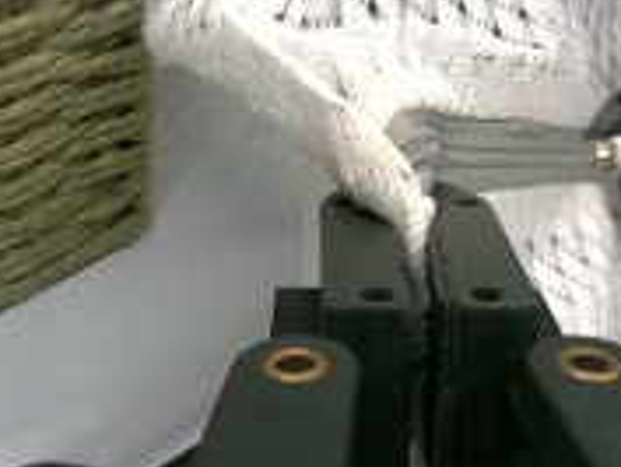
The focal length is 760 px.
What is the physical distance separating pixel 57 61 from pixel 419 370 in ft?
0.366

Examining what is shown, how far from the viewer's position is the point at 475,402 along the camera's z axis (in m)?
0.085

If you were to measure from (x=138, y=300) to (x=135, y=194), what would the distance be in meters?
0.028

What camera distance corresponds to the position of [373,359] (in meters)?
0.086

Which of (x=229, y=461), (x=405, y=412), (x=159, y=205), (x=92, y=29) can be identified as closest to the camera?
(x=229, y=461)

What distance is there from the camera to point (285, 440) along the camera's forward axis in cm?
6.6

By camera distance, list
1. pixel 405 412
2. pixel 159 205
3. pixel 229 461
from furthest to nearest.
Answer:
1. pixel 159 205
2. pixel 405 412
3. pixel 229 461

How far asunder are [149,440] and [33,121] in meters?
0.076

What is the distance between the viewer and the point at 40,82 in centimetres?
16.5

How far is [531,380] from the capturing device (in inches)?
2.91

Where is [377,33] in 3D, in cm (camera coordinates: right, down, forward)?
(1.3, -3.7, 14.4)

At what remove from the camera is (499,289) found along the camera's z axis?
0.087 meters

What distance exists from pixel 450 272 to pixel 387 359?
0.044 ft

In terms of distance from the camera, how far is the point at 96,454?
17.3 cm

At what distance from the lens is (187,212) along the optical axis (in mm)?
230

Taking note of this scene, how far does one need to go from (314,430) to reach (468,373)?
0.079 feet

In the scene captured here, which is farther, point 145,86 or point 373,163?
point 145,86

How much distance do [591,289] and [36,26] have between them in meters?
0.122

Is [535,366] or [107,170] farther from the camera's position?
[107,170]

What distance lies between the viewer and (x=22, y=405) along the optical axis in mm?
178

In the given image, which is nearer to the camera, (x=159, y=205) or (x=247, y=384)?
(x=247, y=384)

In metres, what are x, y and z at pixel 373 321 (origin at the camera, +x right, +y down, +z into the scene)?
(0.007, 0.010, 0.085)

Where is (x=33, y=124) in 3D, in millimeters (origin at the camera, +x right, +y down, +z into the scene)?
(-60, -23, 171)
